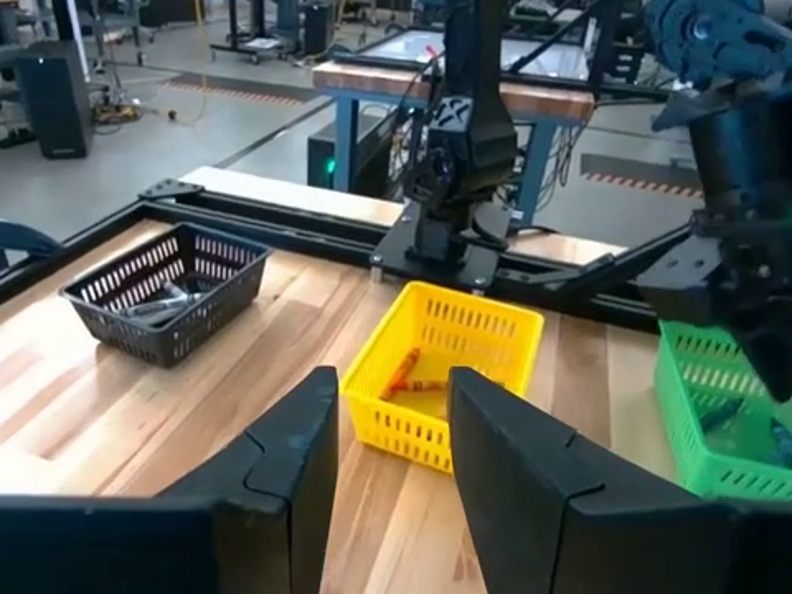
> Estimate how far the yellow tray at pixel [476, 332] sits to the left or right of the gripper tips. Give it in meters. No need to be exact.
Right 0.09 meters.
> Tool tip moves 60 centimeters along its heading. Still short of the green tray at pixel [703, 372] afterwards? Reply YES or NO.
NO.
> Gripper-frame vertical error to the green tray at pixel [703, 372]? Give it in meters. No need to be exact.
Down 0.15 meters.
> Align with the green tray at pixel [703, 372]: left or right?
Right.
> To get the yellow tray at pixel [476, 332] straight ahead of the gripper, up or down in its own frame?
Down.
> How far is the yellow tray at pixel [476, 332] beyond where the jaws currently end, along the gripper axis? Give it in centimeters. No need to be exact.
32 centimeters.
